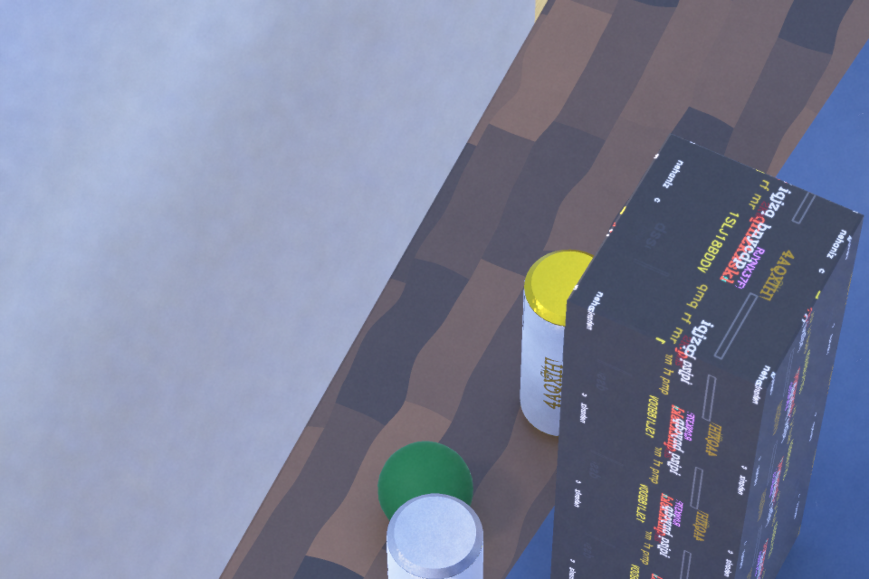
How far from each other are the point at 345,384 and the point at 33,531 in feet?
1.12

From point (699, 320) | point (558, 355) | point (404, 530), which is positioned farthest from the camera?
point (558, 355)

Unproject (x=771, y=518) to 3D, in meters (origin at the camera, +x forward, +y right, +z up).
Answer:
(0.989, 0.113, -0.077)

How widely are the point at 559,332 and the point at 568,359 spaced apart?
79.3 centimetres

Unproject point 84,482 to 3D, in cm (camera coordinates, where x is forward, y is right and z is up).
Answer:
(212.5, -25.1, -13.9)

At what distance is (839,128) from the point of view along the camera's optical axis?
3.839ft

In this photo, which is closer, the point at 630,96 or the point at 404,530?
the point at 404,530

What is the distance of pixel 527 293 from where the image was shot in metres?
1.71

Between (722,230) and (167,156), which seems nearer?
(722,230)

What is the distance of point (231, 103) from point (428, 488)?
0.49m

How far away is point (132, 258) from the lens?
204.9 cm

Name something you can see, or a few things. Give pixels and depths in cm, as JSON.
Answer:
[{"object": "ball", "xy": [423, 475], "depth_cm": 172.8}]

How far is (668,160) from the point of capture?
2.990ft

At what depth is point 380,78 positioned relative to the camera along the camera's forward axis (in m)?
2.45

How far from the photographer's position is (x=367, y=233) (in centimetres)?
258.5

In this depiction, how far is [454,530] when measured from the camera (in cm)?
161.9

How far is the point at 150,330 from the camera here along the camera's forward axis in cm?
214.0

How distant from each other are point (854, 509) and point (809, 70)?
916 millimetres
